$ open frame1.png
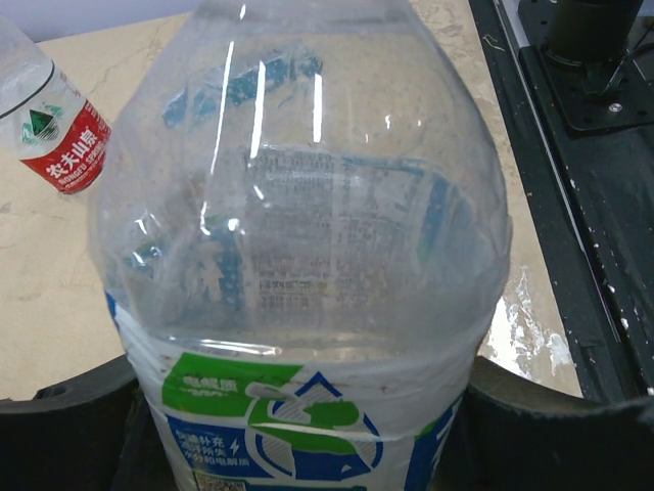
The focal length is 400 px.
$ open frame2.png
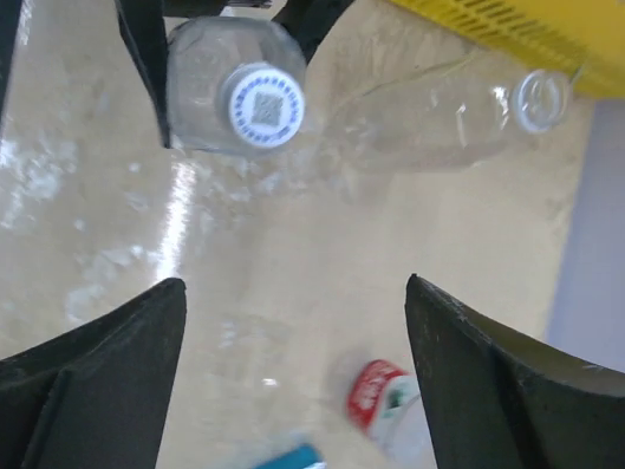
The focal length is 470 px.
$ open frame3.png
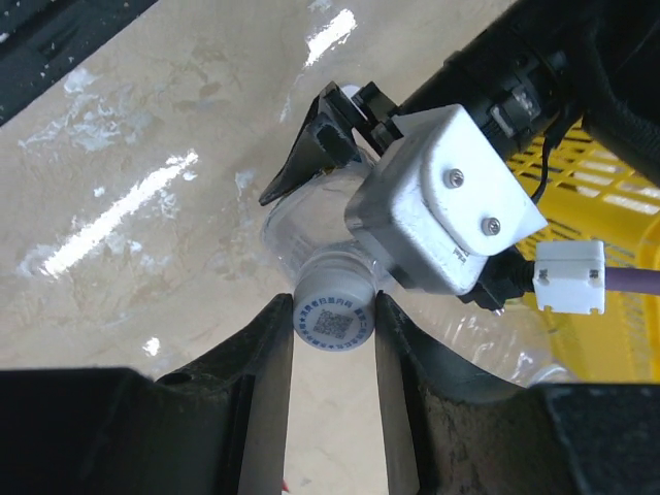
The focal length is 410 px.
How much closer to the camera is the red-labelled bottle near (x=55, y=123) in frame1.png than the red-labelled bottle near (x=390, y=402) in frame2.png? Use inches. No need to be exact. 5 in.
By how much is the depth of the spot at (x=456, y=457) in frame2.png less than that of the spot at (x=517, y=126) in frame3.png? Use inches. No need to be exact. 3 in.
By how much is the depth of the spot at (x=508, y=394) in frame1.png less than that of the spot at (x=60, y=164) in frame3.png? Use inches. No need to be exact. 9 in.
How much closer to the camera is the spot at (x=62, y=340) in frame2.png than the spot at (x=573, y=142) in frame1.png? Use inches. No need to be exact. 9 in.
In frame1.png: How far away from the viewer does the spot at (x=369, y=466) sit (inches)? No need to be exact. About 3 in.
